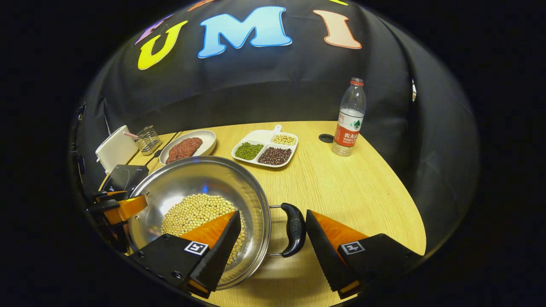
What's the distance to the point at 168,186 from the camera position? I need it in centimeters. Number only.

22.2

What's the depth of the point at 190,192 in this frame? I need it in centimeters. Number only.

24.2

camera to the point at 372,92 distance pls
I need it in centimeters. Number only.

42.6

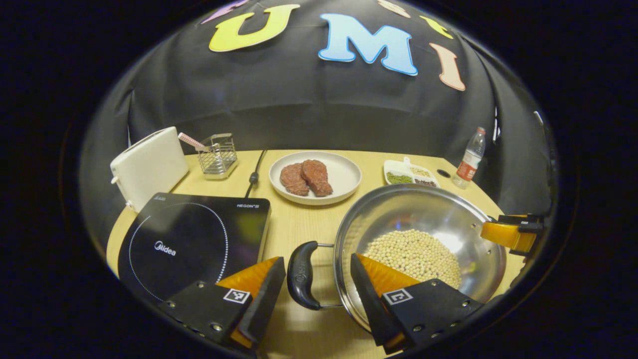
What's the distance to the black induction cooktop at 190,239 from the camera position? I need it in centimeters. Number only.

14.5

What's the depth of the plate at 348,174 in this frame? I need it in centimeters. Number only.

40.9

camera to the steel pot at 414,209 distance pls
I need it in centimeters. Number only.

24.5

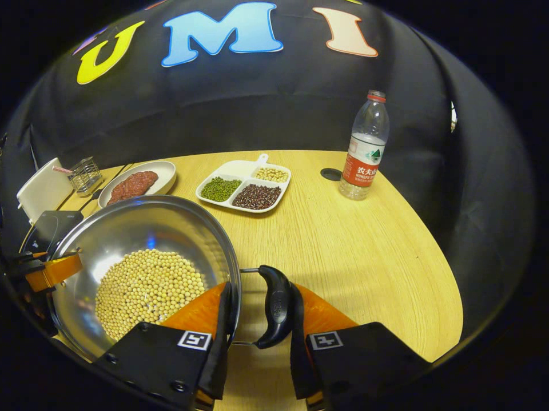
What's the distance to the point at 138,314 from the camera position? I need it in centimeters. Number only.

13.2

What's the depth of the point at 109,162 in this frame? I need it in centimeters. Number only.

46.1

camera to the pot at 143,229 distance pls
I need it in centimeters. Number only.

20.9

